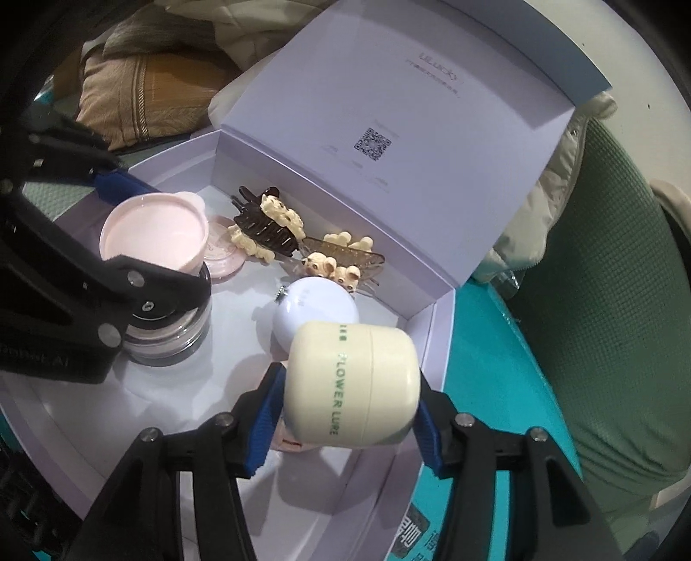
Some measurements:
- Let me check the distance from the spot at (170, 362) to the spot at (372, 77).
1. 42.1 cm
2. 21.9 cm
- 2
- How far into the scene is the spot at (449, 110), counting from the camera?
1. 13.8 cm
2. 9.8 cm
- 1
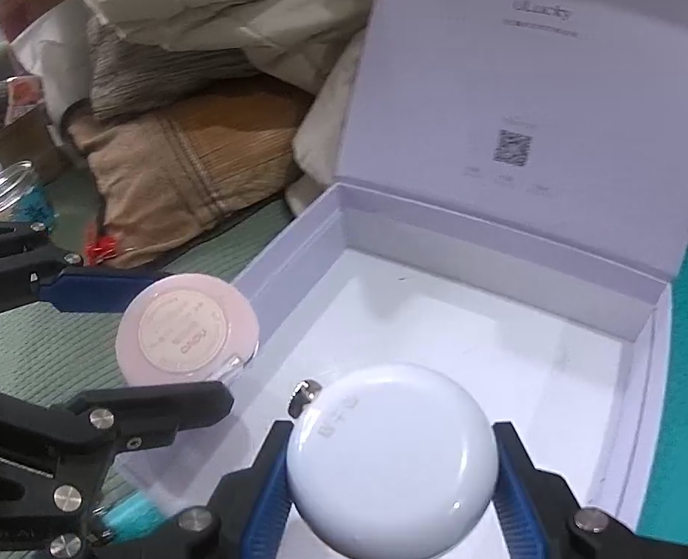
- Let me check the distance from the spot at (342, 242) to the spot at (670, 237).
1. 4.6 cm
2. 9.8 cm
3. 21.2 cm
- 3
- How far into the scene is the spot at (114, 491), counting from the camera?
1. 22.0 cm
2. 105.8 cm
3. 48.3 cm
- 1
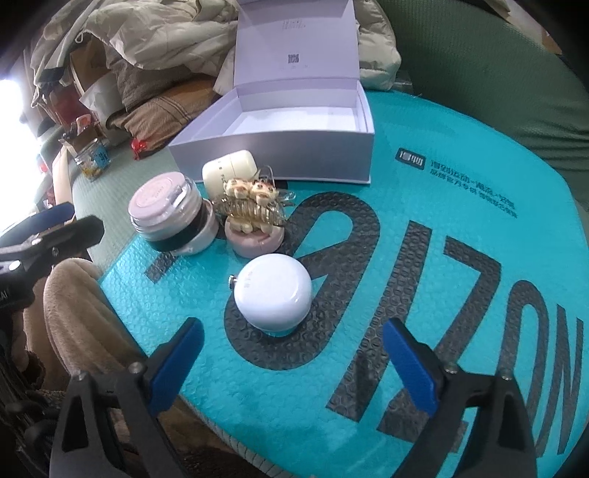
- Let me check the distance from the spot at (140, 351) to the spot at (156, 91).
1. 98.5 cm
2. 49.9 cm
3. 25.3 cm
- 2
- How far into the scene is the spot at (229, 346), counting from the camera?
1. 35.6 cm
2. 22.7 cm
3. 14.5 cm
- 3
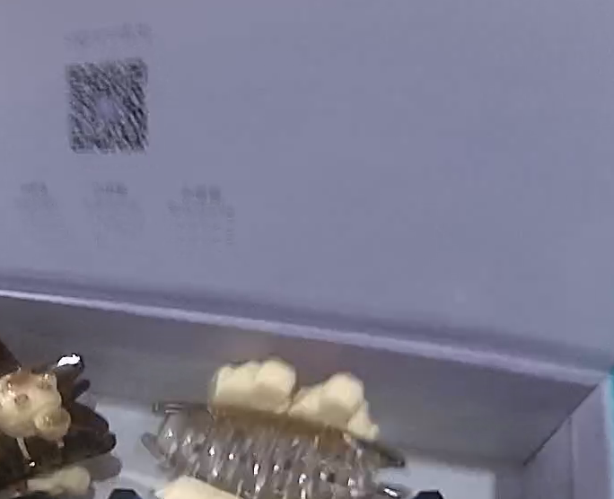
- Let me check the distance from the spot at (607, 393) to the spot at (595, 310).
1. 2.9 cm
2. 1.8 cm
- 2
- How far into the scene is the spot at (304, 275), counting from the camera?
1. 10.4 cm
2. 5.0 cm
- 1
